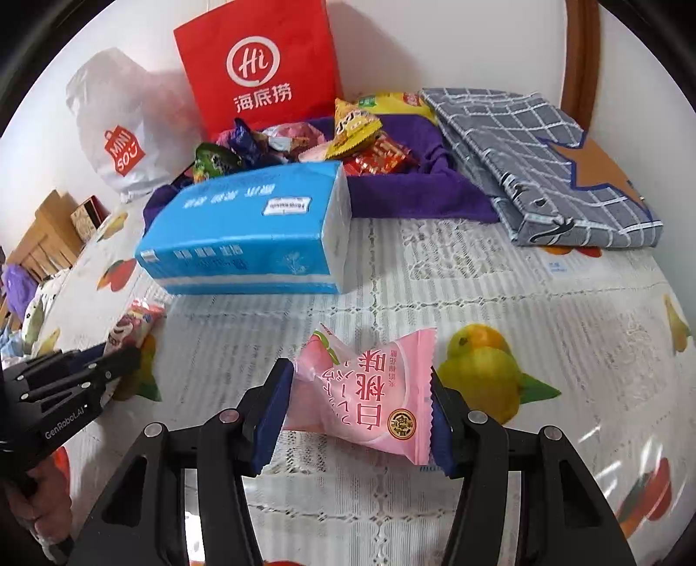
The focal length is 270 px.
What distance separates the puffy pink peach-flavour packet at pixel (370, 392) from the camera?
Close to 96 mm.
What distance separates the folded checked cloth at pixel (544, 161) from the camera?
Close to 234 mm.
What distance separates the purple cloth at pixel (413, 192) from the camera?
Close to 199 mm.
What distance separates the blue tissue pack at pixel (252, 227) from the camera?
Close to 140 mm.
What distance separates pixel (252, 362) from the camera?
Close to 152 mm.
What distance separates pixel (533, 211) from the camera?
Close to 156 mm.
